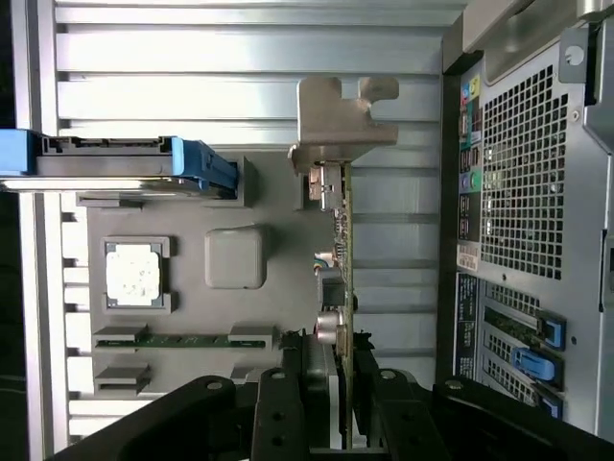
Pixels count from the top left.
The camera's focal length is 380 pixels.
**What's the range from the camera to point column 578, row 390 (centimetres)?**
17.1

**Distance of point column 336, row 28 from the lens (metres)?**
0.313

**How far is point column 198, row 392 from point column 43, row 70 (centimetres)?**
34.7

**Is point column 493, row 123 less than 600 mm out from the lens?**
Yep

